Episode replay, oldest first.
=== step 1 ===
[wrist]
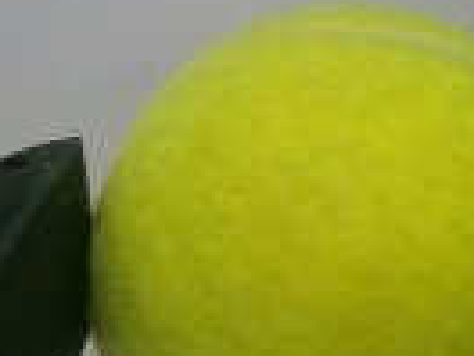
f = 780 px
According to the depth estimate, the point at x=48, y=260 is 9 cm from the camera.
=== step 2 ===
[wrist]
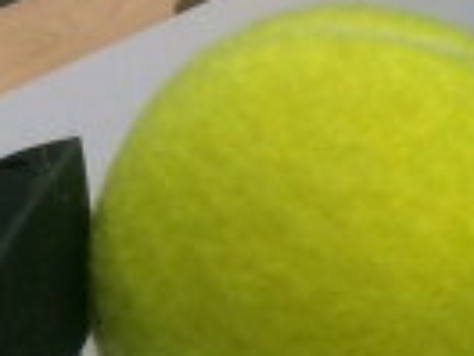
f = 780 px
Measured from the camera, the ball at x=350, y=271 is 6 cm away.
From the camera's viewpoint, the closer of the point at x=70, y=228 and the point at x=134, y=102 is the point at x=70, y=228.
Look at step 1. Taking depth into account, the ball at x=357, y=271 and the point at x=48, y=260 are 4 cm apart.
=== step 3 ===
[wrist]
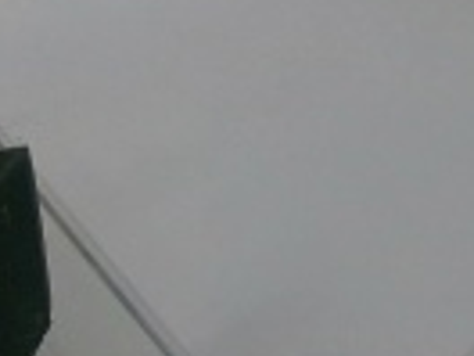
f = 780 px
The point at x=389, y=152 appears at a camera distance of 28 cm.
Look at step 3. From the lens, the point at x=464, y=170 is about 27 cm away.
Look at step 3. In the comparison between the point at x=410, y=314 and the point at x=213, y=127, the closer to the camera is the point at x=410, y=314.
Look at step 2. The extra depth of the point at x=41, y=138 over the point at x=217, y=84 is 31 cm.
